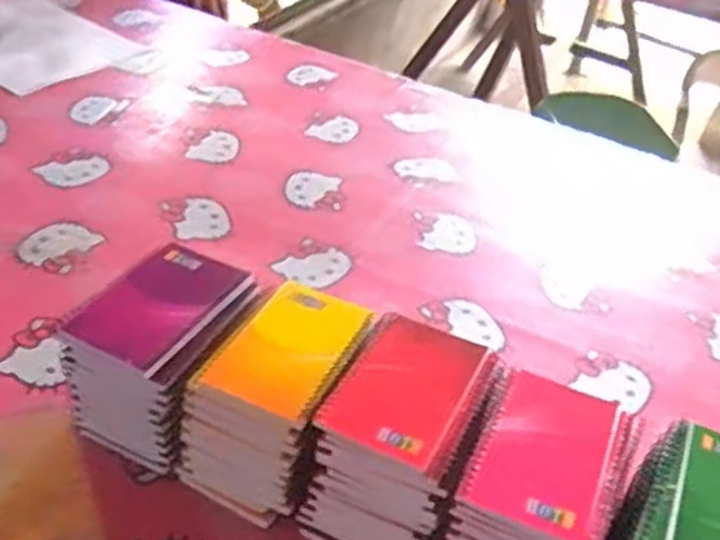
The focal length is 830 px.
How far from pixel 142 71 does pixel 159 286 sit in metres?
0.65

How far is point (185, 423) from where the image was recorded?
597 mm

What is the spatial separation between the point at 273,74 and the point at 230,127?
6.67 inches

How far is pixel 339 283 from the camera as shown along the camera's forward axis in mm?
845

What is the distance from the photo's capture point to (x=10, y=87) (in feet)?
3.62

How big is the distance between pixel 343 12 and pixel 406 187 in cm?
159.1

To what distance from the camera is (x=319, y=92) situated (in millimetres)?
1182

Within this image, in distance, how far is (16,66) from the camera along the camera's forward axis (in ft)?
3.67

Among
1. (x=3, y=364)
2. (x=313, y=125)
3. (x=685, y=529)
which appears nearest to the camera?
(x=685, y=529)

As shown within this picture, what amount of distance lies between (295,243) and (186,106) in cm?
33.1

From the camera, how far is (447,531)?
545mm

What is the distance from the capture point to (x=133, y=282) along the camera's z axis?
2.175ft

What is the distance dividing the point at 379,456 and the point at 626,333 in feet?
1.28

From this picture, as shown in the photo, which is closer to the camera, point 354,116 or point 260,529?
point 260,529

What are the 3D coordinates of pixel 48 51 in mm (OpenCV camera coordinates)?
(-432, -304, 1154)

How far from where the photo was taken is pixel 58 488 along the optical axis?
0.62 meters

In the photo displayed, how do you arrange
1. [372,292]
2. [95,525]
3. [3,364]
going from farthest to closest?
[372,292]
[3,364]
[95,525]

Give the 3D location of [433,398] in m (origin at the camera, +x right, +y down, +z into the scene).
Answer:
(0.051, 0.089, 0.574)

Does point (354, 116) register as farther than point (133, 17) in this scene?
No

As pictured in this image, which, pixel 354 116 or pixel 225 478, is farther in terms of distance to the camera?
pixel 354 116

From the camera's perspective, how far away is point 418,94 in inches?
47.44

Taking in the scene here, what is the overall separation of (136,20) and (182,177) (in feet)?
1.53

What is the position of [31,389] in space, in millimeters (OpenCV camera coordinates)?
(-272, 99, 691)
